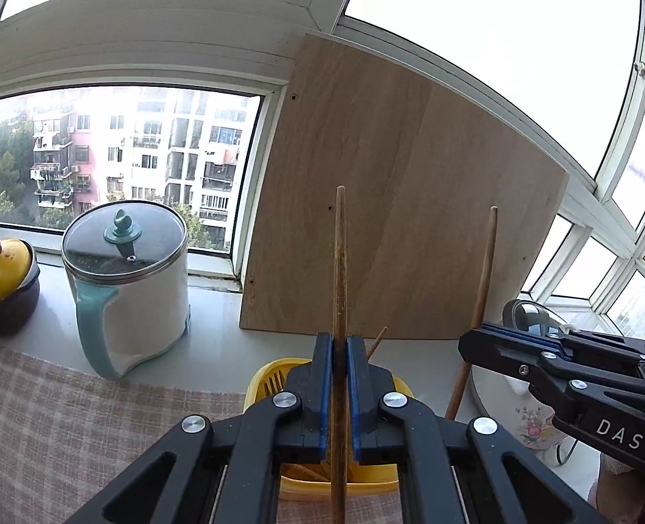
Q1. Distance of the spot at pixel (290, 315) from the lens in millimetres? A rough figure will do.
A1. 429 mm

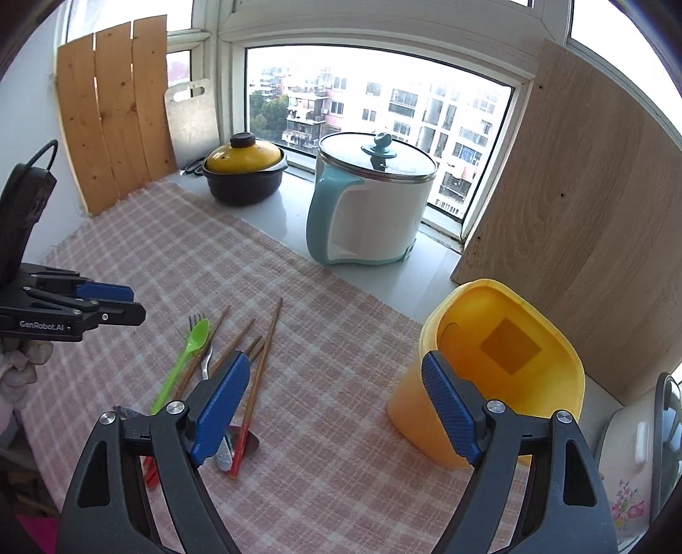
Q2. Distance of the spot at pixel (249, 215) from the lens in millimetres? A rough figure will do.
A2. 439 mm

